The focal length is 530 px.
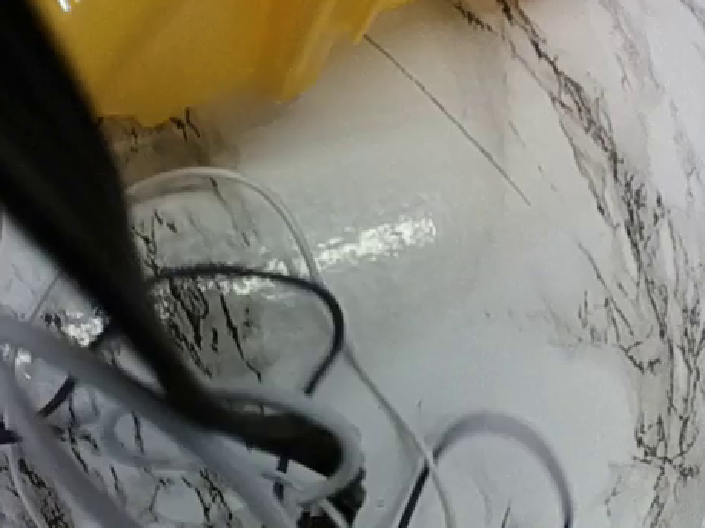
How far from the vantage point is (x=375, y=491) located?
0.110 metres

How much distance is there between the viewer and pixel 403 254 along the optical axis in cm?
11.8

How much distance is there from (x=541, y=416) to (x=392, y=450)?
0.040 meters

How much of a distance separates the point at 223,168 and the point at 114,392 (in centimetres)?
5.2

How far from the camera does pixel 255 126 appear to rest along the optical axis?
0.112 meters

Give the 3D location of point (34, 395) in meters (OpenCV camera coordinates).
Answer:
(-0.064, 0.027, 0.092)

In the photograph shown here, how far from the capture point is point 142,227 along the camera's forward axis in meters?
0.103

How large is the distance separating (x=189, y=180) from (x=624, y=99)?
13.0 centimetres

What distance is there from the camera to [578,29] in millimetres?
144

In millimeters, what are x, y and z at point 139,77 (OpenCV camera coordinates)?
(-33, -30, 76)

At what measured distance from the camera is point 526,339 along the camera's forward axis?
0.124 metres

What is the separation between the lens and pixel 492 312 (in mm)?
122

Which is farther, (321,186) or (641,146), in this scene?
(641,146)

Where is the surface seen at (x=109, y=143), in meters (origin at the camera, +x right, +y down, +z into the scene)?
(-0.051, -0.026, 0.103)

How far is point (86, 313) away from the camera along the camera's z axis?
0.098 m

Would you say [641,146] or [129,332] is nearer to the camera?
[129,332]

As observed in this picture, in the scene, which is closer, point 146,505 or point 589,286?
point 146,505

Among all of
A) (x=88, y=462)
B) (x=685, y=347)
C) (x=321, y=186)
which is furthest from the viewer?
(x=685, y=347)

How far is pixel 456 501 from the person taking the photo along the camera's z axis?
11.5 centimetres

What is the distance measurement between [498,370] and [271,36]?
0.289 feet

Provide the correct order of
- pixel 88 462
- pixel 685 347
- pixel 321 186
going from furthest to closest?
pixel 685 347, pixel 321 186, pixel 88 462

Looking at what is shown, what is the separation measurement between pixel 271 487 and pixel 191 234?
0.055 m

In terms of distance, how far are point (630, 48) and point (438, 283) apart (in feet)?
0.360
